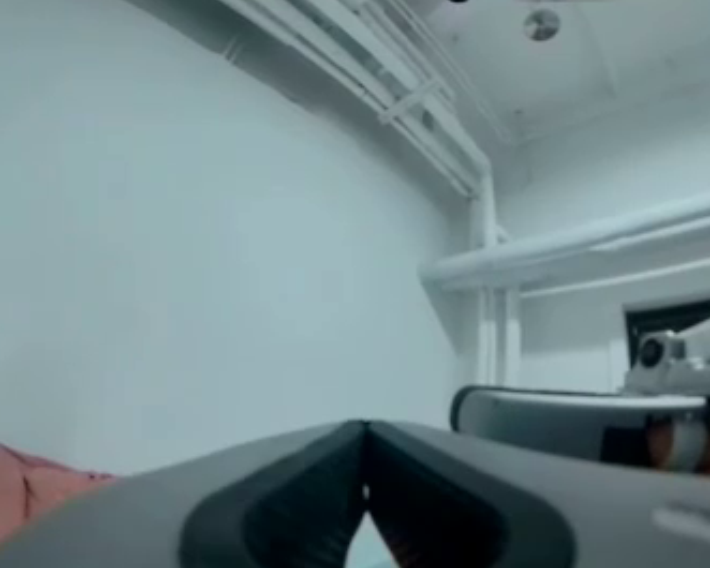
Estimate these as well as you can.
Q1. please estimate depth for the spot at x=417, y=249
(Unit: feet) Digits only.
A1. 7.6

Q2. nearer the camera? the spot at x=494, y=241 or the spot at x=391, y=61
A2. spot at x=391, y=61

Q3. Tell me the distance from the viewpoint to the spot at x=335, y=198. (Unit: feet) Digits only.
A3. 6.1

